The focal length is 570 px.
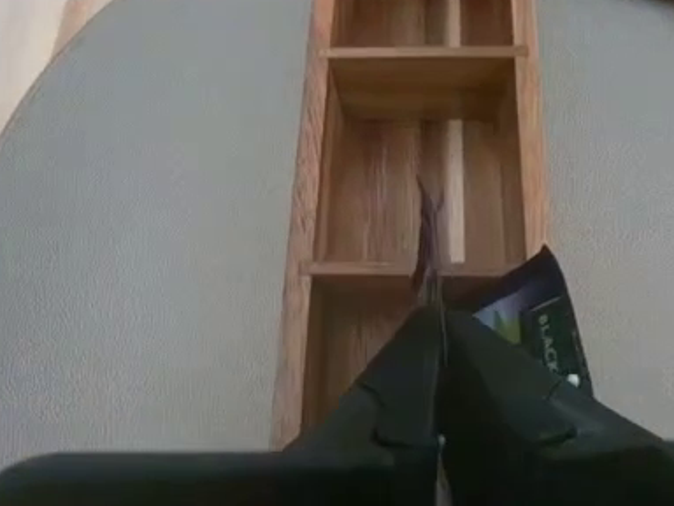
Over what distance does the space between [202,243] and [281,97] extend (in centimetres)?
7.1

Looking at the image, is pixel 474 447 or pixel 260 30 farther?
pixel 260 30

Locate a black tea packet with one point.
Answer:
[534, 331]

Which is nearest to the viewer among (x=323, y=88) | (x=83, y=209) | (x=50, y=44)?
(x=323, y=88)

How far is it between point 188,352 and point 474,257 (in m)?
0.11

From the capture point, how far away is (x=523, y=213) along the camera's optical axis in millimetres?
165

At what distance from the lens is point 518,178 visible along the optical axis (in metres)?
0.17

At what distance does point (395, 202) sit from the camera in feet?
0.71

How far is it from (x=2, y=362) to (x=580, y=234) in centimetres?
22.1

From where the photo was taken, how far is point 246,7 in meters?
0.27

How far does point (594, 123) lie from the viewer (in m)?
0.22

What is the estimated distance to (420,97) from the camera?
0.21 metres

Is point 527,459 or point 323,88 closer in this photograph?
point 527,459

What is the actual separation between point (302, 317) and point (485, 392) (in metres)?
0.09

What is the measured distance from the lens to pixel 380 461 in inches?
1.39

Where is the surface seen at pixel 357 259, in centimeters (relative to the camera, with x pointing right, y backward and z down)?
(0.8, -21.2, 0.2)

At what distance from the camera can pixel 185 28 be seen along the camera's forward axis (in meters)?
0.27

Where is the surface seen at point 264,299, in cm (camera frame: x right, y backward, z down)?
(-2.7, -21.7, 1.7)
